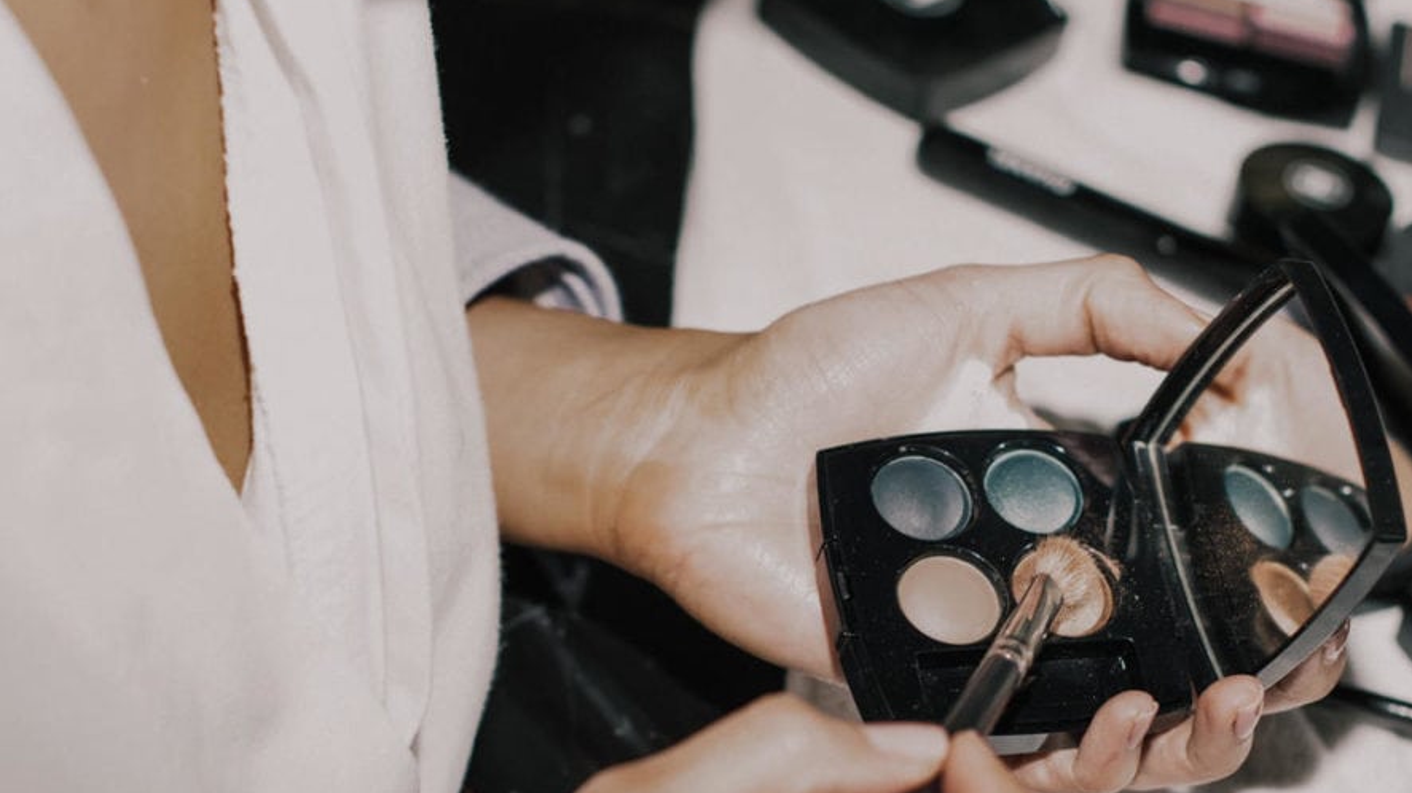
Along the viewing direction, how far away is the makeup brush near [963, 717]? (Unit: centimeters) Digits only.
39.5
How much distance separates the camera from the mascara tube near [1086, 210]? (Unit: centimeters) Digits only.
55.9
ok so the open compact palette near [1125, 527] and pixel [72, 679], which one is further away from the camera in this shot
open compact palette near [1125, 527]
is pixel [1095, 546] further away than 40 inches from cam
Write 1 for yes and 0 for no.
0
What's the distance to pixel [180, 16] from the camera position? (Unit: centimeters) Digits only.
45.1
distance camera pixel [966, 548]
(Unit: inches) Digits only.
18.0
